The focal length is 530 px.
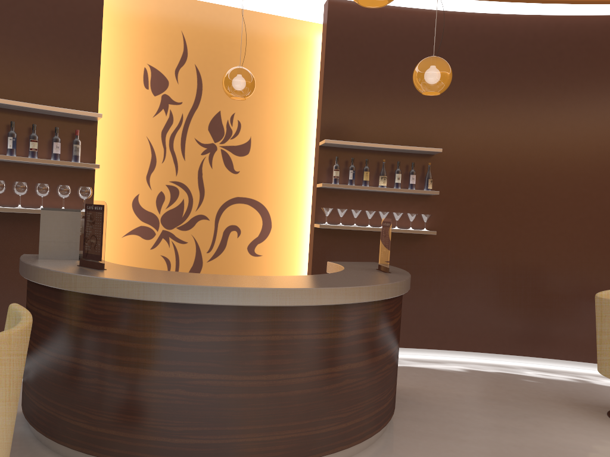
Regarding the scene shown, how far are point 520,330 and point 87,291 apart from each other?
4.63 meters

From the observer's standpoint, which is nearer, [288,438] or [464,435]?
[288,438]

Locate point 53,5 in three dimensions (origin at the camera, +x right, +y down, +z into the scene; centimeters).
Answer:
(-219, -195, 461)

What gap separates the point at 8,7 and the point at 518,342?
588cm

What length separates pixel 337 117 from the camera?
18.5 feet

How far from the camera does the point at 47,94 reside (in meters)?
4.62

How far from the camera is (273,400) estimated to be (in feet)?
9.66

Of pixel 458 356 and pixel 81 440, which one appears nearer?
pixel 81 440

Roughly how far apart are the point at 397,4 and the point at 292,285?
163 inches

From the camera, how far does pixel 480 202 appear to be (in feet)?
18.9

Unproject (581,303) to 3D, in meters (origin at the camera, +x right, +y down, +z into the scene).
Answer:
(2.96, 0.80, 5.67)

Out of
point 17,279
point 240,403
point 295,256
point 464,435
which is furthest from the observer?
point 295,256

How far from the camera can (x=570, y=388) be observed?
503 centimetres

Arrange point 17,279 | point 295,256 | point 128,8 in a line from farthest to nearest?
point 295,256, point 128,8, point 17,279

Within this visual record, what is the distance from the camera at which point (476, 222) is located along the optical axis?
5.78 metres

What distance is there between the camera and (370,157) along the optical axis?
571 cm

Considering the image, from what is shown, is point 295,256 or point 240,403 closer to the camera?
point 240,403

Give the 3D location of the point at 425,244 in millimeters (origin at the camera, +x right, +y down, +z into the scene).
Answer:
(1322, 180, 5789)

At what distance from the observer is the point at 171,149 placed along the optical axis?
584cm

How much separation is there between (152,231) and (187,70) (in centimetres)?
182

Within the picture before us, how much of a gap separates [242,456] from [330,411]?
57cm

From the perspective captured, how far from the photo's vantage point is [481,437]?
3754 mm

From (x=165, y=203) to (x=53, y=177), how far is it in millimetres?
1351
